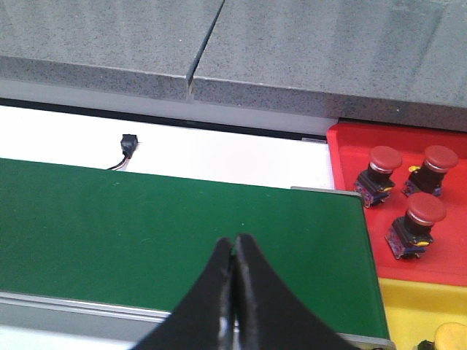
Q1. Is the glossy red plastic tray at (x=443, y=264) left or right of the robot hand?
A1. right

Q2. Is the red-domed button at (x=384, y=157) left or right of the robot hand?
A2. right

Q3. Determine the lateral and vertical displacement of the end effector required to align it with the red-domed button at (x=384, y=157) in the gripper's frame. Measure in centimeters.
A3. 17.5 right; 6.7 down

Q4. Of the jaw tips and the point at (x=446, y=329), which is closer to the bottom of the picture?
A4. the point at (x=446, y=329)

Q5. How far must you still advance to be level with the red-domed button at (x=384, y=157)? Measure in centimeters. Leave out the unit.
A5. 30.4

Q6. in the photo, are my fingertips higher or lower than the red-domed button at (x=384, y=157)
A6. lower

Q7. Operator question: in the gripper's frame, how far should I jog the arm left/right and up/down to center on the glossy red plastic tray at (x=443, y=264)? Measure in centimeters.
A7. 23.4 right; 17.5 down

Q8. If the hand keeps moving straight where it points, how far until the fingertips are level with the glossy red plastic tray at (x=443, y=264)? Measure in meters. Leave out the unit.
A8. 0.247

